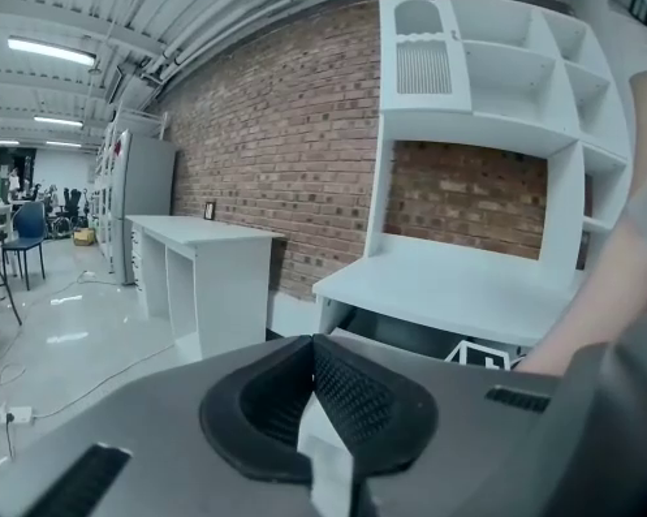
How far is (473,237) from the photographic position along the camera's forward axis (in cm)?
76.1

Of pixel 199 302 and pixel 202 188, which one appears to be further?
pixel 202 188

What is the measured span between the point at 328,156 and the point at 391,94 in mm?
513

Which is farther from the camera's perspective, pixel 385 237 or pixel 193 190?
pixel 193 190

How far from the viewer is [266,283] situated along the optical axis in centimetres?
112.1

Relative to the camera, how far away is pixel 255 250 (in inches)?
38.83

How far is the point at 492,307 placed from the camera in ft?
1.117

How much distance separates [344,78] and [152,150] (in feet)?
6.172

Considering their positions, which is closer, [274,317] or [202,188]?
[274,317]

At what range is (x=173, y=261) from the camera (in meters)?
0.868

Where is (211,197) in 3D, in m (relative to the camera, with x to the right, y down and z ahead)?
(-0.951, -0.514, 1.475)

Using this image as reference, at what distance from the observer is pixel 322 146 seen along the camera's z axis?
39.51 inches

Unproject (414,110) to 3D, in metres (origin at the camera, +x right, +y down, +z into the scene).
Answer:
(0.308, -0.485, 0.519)

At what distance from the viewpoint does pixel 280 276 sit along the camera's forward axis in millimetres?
1249

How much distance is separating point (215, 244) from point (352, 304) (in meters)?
0.674

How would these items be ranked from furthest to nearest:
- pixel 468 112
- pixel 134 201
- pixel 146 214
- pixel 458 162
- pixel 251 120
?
1. pixel 146 214
2. pixel 134 201
3. pixel 251 120
4. pixel 458 162
5. pixel 468 112

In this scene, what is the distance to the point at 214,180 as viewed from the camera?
4.723 ft

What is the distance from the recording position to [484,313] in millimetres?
312

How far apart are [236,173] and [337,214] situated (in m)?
0.880

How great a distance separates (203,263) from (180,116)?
2252 millimetres

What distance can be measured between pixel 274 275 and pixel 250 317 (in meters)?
0.320

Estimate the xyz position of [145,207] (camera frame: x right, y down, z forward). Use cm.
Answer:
(-176.1, -47.8, 148.1)

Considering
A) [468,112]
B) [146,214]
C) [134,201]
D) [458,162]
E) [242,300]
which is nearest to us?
[468,112]
